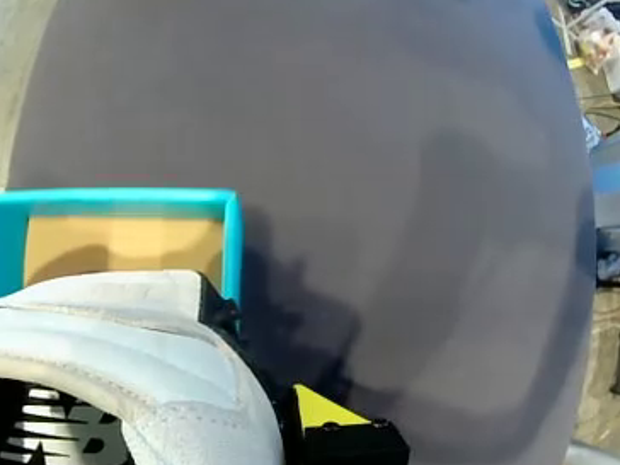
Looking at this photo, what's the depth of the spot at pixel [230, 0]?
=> Around 0.444 m.
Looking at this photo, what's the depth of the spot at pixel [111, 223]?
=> Around 0.383 m.
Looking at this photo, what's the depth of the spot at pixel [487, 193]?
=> Around 0.484 m.
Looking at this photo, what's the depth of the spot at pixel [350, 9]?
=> Around 0.475 m.
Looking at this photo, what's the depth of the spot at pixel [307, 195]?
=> Around 0.436 m.
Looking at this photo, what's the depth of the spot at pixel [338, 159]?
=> Around 0.447 m.
